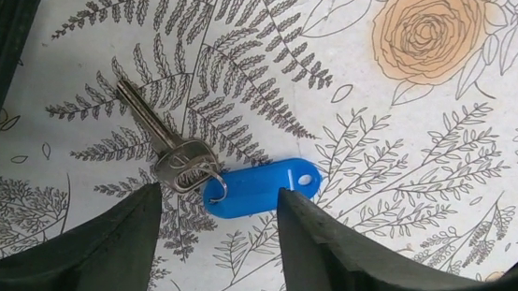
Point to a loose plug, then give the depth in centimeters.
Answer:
Not in frame.
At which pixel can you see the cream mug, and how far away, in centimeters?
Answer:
Not in this picture.
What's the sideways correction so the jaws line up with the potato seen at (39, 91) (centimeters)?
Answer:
Not in view.
The blue-tagged key seen at (258, 187) — how far ahead of the fingertips along the approach axis (centimeters)? Leave out the unit.
Answer:
1.0
